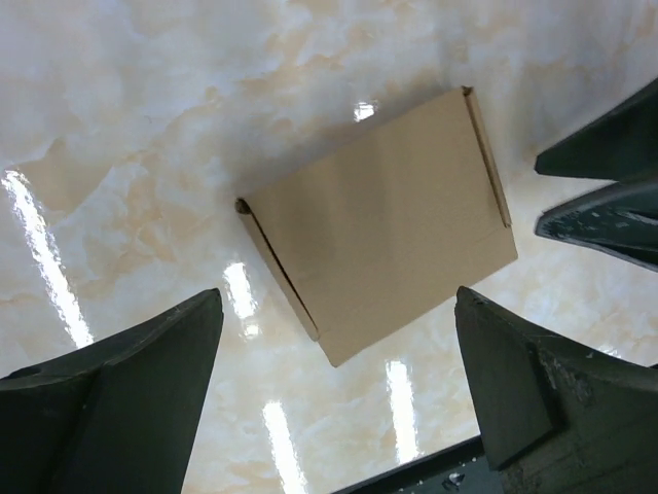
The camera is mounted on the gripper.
What's the lateral misalignment of the plain brown cardboard box seen at (368, 237) relative to the jaws?
Answer:
1.6 cm right
Compute the distance along the gripper's forward axis from the finger tips to the plain brown cardboard box seen at (368, 237).
Answer:
Approximately 5.6 cm
